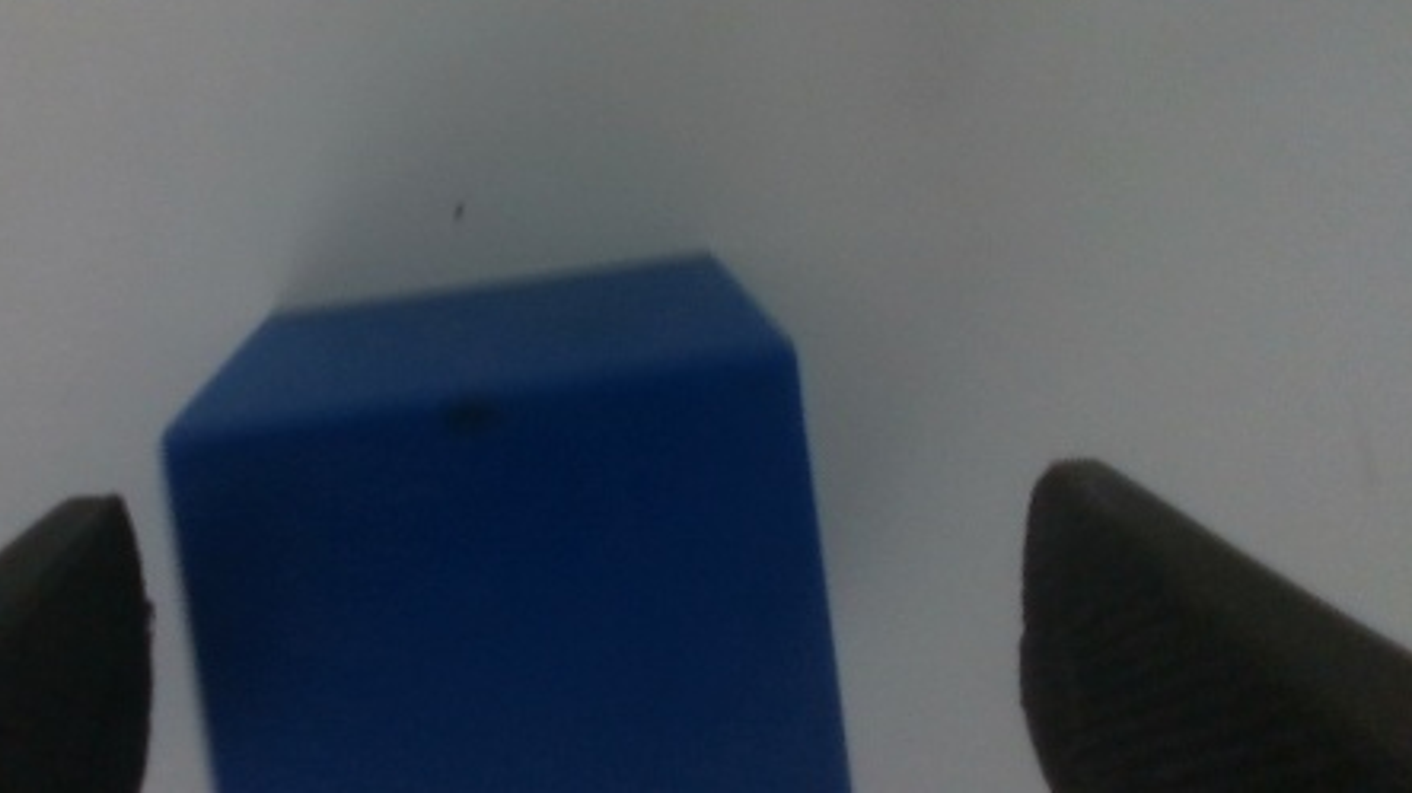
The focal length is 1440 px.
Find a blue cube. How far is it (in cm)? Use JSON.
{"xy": [502, 523], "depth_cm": 13.0}
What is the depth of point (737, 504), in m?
0.132
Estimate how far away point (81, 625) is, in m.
0.104
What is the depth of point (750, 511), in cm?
13.3
